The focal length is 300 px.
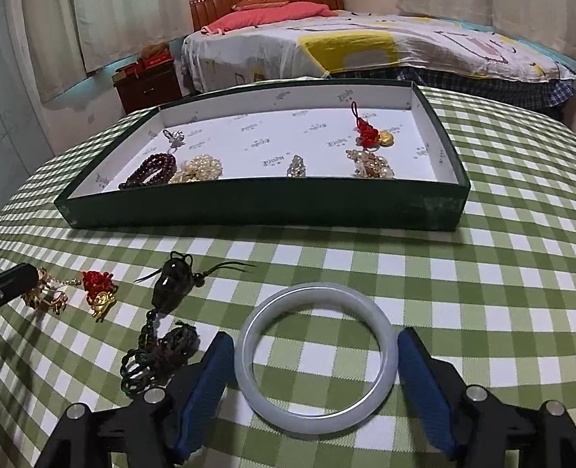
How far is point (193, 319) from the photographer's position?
5.61 inches

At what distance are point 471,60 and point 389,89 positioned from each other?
1.901 feet

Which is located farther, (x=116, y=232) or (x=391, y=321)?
(x=116, y=232)

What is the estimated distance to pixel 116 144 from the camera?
0.29 m

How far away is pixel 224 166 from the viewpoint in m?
0.25

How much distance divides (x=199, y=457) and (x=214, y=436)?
0.48 inches

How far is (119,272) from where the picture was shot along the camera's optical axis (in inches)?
7.03

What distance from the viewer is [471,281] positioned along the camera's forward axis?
0.13 m

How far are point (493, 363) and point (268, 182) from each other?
14.5 cm

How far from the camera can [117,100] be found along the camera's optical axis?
1992 millimetres

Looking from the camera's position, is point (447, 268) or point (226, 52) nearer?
point (447, 268)

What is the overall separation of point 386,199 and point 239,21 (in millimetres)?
2119

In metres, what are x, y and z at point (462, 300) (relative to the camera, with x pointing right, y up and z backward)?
(0.086, -0.031, -0.125)

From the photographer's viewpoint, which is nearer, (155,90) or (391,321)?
(391,321)

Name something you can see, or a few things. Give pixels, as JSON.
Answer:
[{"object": "pale jade bangle", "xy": [316, 361]}]

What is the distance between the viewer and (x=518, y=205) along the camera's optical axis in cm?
16.7

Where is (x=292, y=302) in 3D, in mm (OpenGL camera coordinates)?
(2, -32, -136)

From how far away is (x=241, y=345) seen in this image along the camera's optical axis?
12.1cm
